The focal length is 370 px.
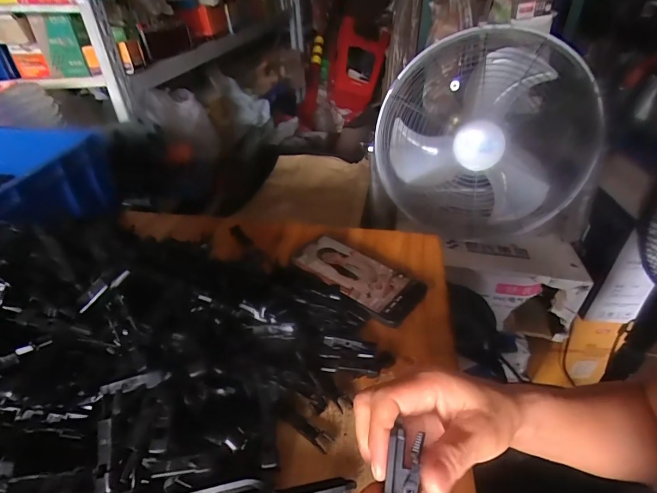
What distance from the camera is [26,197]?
44.4 centimetres

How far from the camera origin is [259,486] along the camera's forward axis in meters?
0.261

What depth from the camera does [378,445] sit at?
0.699ft

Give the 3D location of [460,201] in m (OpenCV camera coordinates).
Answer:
(0.305, -0.103, 0.863)

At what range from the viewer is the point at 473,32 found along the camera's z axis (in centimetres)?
66.0

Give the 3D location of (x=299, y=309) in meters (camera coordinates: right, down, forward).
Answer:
(-0.030, 0.065, 0.382)

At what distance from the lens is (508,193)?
31.71 inches

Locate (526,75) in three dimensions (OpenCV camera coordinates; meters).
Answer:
(0.353, -0.304, 0.667)

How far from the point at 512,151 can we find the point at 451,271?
280 mm

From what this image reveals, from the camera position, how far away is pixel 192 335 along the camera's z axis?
30.6 cm

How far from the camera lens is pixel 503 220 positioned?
2.811 ft

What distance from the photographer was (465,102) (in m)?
0.703

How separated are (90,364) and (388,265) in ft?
1.063

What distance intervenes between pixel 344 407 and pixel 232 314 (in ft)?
0.425

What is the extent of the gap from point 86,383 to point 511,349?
105.2 centimetres

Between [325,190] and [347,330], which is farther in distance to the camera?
[325,190]

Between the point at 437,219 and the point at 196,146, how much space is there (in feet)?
2.776

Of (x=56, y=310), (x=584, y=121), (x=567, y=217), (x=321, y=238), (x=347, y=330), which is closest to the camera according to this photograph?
(x=56, y=310)

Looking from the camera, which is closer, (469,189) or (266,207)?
(469,189)

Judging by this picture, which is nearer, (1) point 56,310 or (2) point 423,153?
(1) point 56,310

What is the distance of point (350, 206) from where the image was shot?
1.123 metres

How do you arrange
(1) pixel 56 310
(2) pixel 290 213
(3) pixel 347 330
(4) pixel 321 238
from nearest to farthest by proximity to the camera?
(1) pixel 56 310
(3) pixel 347 330
(4) pixel 321 238
(2) pixel 290 213

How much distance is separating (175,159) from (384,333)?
3.574 feet
